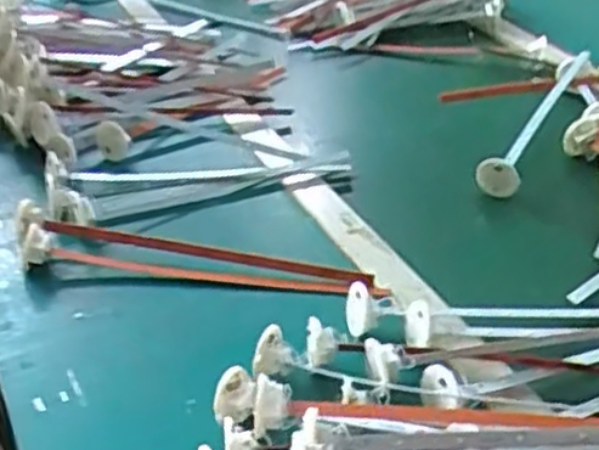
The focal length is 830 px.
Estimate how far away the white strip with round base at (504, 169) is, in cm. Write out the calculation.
Edges: (589, 56), (476, 184)
Physical size ≈ 17.8 cm
Apparent size = √((589 - 476)² + (184 - 56)²) = 171 px
Distance = focal length × physical size / apparent size = 830 × 17.8 / 171 = 86.4 cm
